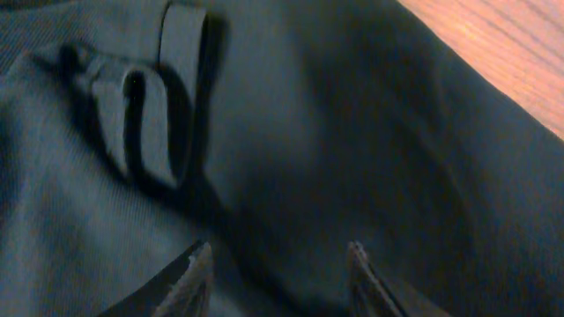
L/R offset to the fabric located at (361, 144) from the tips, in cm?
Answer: right: 4.6 centimeters
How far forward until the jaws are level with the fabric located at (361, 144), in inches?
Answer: approx. 3.1 inches
